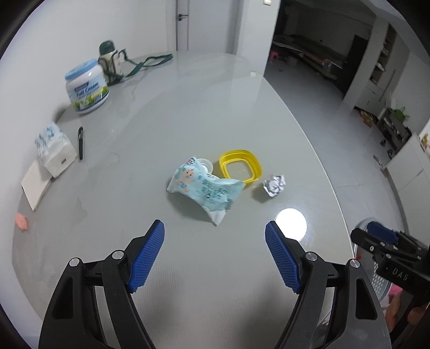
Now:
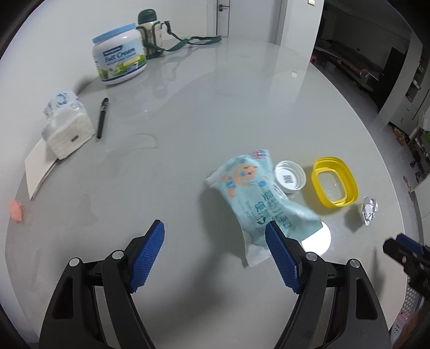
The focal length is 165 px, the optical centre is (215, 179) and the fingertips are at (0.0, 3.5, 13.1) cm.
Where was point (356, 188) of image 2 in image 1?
[260, 169]
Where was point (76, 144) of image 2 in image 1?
[65, 165]
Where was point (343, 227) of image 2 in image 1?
[251, 199]
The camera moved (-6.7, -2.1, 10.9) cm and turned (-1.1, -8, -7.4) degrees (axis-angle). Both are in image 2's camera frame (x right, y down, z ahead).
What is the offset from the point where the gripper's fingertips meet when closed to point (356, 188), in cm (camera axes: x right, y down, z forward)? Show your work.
Same point in image 1: (260, 169)
Lens distortion: too large to triangulate
Estimated depth ~ 16.2 cm
Right of the camera ~ 19.1 cm
Down from the camera ~ 1.1 cm
Offset = (right, down, depth) - fingertips = (19.1, 1.1, 16.2) - (0.0, 3.5, 13.1) = (19.1, -2.4, 3.1) cm
Is that point where the fingertips would close? no
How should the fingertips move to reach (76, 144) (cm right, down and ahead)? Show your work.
Same point in image 1: (65, 165)
Lens distortion: too large to triangulate
Estimated depth ~ 20.5 cm
Right of the camera ~ -24.0 cm
Down from the camera ~ -6.0 cm
Offset = (right, down, depth) - fingertips = (-24.0, -6.0, 20.5) - (0.0, 3.5, 13.1) = (-24.0, -9.5, 7.4) cm
Is that point where the fingertips would close? no
